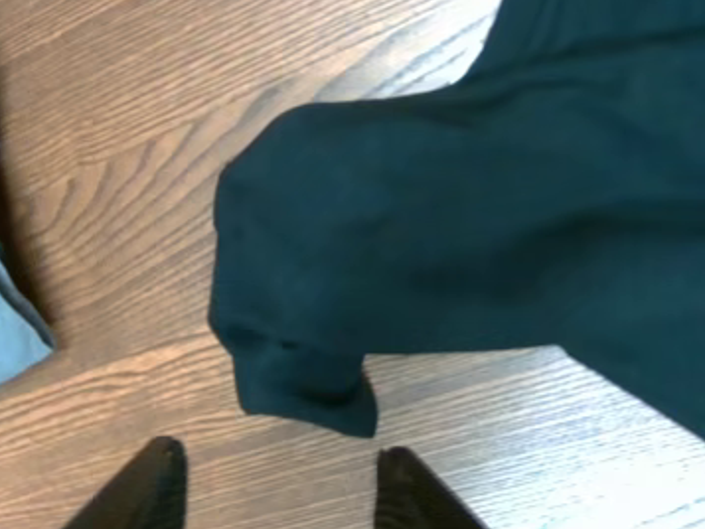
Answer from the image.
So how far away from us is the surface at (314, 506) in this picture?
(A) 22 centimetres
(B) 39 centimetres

(B) 39 centimetres

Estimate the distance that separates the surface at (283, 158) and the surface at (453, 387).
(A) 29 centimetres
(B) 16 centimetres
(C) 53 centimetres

(B) 16 centimetres

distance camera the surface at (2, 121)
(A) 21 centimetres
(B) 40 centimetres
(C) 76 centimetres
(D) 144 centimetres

(B) 40 centimetres

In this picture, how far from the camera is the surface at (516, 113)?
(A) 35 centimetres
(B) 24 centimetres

(A) 35 centimetres

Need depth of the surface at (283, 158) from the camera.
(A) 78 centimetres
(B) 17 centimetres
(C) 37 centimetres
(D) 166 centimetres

(C) 37 centimetres

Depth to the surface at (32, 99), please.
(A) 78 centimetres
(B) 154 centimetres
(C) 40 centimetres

(C) 40 centimetres

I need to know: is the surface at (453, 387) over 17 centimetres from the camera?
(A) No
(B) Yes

(B) Yes

